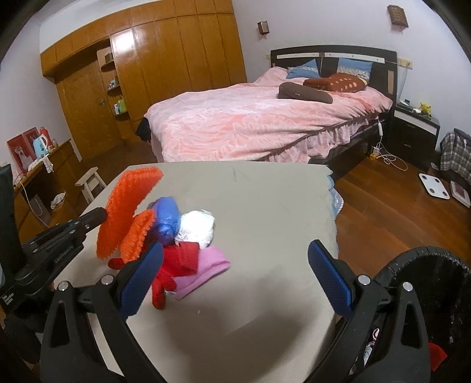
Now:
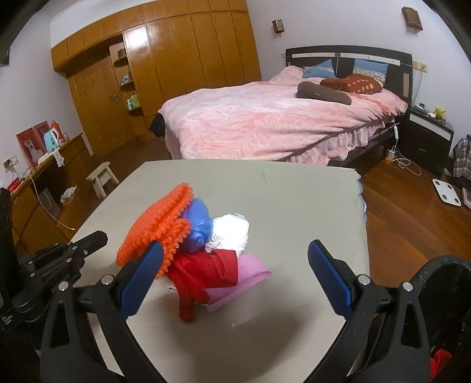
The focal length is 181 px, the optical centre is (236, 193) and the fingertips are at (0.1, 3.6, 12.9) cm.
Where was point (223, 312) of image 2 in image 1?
[188, 299]
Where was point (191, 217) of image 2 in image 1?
[161, 212]
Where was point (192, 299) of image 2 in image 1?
[162, 287]
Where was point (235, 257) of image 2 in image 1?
[197, 248]
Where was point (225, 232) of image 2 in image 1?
[191, 226]
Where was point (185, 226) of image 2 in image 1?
[150, 215]
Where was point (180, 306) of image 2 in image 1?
[152, 294]
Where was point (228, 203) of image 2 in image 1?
[199, 201]
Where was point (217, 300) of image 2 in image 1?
[183, 288]
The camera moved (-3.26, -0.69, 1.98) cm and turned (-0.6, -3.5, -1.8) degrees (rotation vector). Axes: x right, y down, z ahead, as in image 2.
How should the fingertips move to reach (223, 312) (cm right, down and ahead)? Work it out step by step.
Same point in image 1: (188, 299)
Lens distortion: too large to triangulate
Estimated depth ≈ 16.2 cm
Right of the camera ≈ -1.4 cm
Down from the camera ≈ 12.7 cm
Offset = (right, down, depth) - fingertips = (-1.4, 12.7, 16.2) - (0.1, 3.6, 12.9) = (-1.5, 9.1, 3.3) cm
Would closing now pinch that exact spot? no
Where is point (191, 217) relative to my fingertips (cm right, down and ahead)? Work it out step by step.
Same point in image 1: (161, 212)
Lens distortion: too large to triangulate
Estimated depth ≈ 20.7 cm
Right of the camera ≈ -5.3 cm
Down from the camera ≈ 2.9 cm
Offset = (right, down, depth) - fingertips = (-5.3, 2.9, 20.7) - (0.1, 3.6, 12.9) = (-5.4, -0.7, 7.8) cm
Would closing now pinch that exact spot? no
